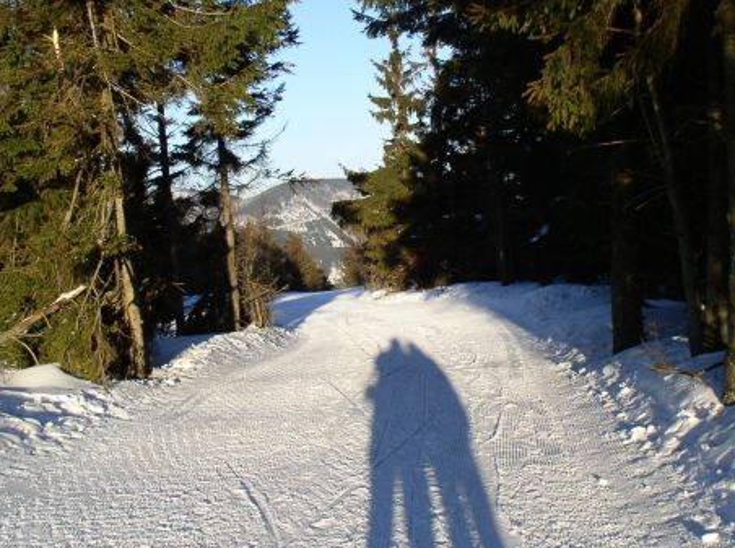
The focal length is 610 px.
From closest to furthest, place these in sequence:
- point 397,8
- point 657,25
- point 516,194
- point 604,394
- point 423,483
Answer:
1. point 423,483
2. point 657,25
3. point 604,394
4. point 397,8
5. point 516,194

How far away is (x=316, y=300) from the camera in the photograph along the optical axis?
32.0 meters

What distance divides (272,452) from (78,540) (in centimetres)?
210

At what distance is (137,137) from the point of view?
458 inches

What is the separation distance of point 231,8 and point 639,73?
7091 millimetres

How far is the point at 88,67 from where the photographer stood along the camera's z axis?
9.78 m

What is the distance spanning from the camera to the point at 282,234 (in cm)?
7033

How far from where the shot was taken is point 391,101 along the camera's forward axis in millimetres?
28197

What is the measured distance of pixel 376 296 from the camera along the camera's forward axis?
28618 mm

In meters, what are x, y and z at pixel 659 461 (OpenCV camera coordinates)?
(2.52, 1.61, 5.27)

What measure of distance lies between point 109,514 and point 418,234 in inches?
991

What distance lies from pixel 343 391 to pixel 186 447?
2.84 meters

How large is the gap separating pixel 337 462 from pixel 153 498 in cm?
162

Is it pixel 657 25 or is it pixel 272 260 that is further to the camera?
pixel 272 260

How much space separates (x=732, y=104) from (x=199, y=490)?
5.93 meters

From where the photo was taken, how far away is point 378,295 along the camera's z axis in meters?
28.9

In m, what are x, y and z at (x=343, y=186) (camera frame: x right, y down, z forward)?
(-1.34, -5.03, 34.50)

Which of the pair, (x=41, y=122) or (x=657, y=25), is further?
(x=41, y=122)

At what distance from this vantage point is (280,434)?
6.78 metres

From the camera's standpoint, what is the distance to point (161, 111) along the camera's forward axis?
14.1 metres

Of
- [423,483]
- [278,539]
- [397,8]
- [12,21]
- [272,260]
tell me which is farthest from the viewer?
[272,260]

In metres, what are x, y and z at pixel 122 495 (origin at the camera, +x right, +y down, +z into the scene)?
(-2.09, 1.88, 5.24)

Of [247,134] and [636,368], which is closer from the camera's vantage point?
[636,368]
